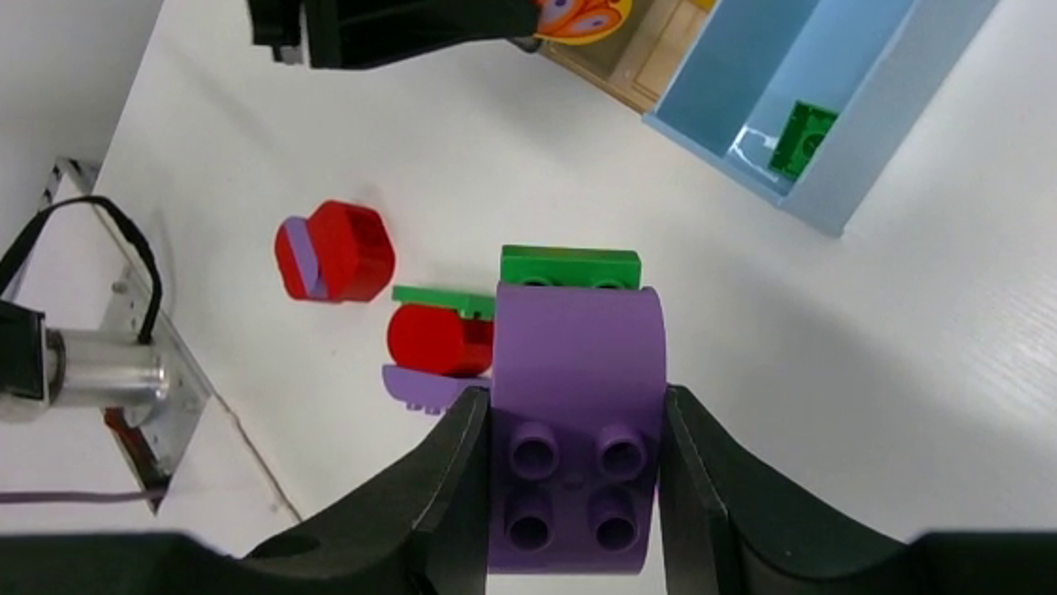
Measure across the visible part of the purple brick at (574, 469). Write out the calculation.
Physical span: about 5.3 cm
Edge pixels: (569, 571), (583, 291)
Apparent span = sqrt((583 - 569)^2 + (571 - 291)^2) = 280 px
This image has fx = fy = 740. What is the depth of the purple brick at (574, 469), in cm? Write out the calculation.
Distance from the camera = focal length * physical span / apparent span = 740 * 5.3 / 280 = 14.0 cm
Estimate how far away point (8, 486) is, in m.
0.81
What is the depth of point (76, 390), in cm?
58.9
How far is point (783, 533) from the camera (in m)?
0.08
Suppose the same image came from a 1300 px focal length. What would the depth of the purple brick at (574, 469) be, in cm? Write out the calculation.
Distance from the camera = focal length * physical span / apparent span = 1300 * 5.3 / 280 = 24.6 cm
